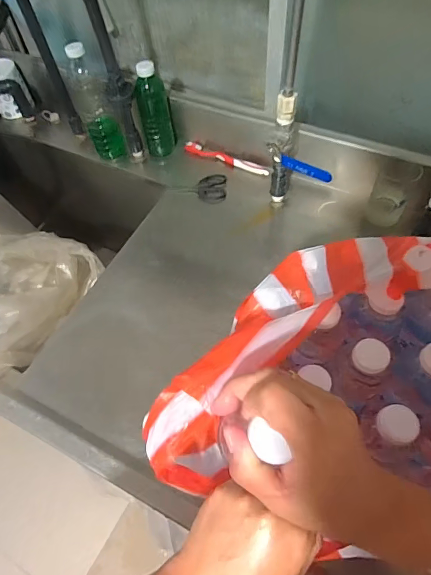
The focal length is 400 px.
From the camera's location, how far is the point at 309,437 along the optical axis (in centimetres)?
21.5

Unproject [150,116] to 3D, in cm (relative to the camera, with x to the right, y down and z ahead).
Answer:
(-12.5, -32.7, 75.9)

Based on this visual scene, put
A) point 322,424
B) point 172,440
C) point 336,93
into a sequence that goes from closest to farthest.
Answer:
point 322,424 → point 172,440 → point 336,93

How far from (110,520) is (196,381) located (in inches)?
47.91

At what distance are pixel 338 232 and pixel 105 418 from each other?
480 mm

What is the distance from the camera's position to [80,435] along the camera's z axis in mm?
527

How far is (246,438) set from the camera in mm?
235

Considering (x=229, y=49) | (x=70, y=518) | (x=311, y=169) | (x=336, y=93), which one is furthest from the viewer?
(x=70, y=518)

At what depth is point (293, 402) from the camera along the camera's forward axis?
0.720ft

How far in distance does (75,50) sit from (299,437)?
737 mm

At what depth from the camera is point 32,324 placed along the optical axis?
24.47 inches

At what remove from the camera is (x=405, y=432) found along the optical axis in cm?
32.5

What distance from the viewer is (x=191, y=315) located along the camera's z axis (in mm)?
633

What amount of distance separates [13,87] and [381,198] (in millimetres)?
796

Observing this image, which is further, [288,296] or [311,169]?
[311,169]

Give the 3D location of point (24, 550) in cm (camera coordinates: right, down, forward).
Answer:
(-62.6, 86.4, 130.0)

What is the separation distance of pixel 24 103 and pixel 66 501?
1212 mm

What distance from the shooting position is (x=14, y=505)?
135.3 cm

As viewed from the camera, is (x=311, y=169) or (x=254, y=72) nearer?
(x=311, y=169)

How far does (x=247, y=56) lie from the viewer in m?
0.771

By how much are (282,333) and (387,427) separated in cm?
11.8

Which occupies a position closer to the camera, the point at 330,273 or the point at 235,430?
the point at 235,430

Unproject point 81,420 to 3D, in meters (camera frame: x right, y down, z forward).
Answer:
(-0.180, 0.178, 0.531)
